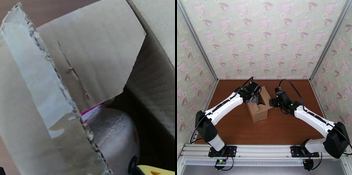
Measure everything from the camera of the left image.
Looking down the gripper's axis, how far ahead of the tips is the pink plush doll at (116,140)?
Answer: ~2.7 inches.
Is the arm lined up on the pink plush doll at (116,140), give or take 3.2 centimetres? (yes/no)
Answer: No.
